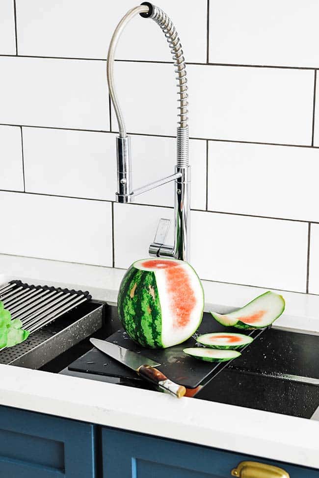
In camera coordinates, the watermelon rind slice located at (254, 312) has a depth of 226cm.
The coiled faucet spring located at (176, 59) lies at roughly 222cm from the camera.
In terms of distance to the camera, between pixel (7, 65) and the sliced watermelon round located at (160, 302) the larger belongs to pixel (7, 65).
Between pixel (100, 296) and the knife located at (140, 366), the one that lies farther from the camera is pixel (100, 296).
